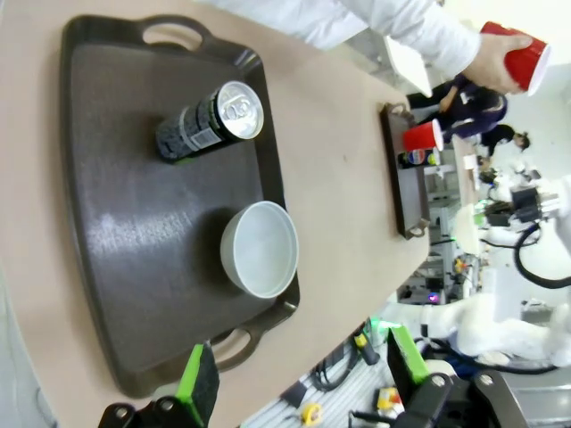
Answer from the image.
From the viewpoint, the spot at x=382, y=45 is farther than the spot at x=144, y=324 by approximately 71 cm.
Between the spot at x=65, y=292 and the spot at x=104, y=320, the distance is 5 cm.
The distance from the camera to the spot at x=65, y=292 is 25 cm.
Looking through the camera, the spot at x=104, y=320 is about 28 cm away.
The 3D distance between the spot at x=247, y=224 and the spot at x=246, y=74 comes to 22 cm.
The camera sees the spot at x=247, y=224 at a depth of 41 cm.
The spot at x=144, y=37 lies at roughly 32 cm from the camera.
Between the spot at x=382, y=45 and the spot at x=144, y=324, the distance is 116 cm.
